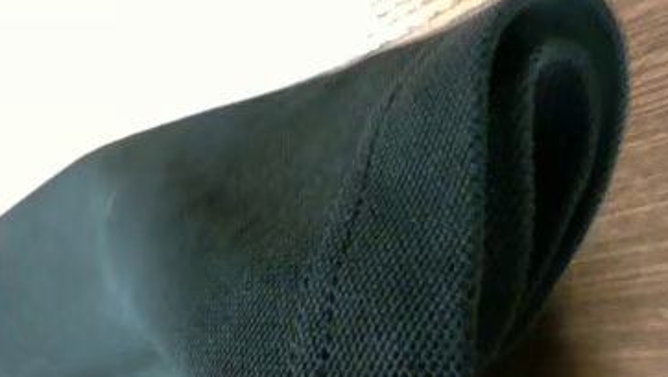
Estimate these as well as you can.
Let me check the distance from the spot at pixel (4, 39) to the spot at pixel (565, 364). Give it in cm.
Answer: approx. 27.9 centimetres
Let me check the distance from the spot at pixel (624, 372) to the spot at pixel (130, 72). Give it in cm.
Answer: approx. 20.5 centimetres
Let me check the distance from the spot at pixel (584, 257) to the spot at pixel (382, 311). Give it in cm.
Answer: approx. 10.4 centimetres
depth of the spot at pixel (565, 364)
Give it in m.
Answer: approx. 0.170 metres
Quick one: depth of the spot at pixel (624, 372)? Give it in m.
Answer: approx. 0.161 metres
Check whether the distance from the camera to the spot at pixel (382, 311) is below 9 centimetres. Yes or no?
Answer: yes
